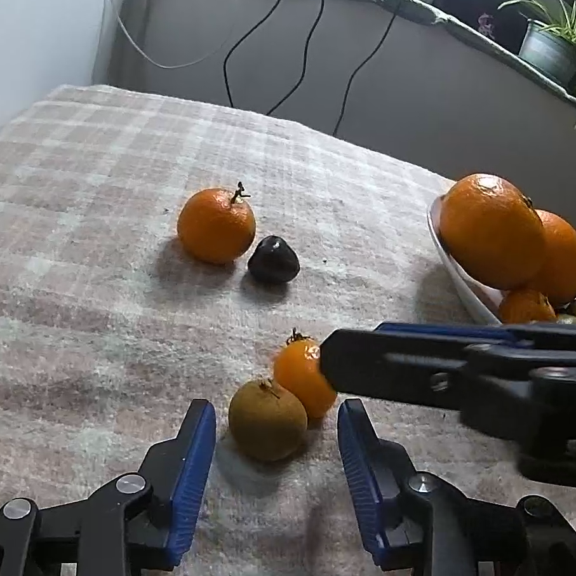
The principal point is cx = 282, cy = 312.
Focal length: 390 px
Q: Roughly where is the loose mandarin relative to the camera, in metres? Use x right, y down, z forward for the axes and give x, y, z.
A: (-0.027, -0.037, 0.170)
